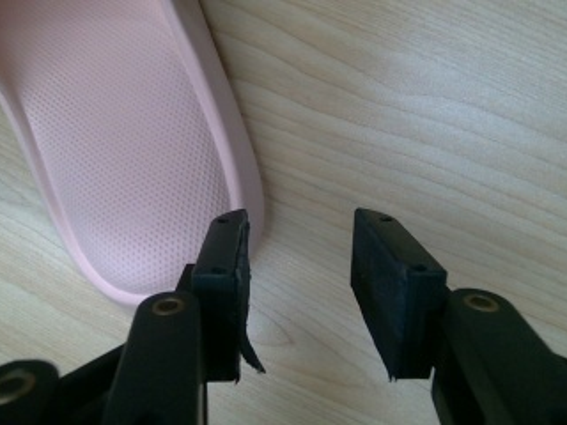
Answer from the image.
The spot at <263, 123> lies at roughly 177 millimeters from the camera.
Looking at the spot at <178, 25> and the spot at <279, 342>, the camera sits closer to the spot at <178, 25>.
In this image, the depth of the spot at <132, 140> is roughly 149 millimeters.
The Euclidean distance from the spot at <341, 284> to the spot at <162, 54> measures 123 millimeters.
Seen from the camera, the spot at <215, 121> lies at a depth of 151 millimeters.
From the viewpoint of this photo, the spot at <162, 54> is 152 millimeters away.
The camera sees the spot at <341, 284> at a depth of 173 millimeters.
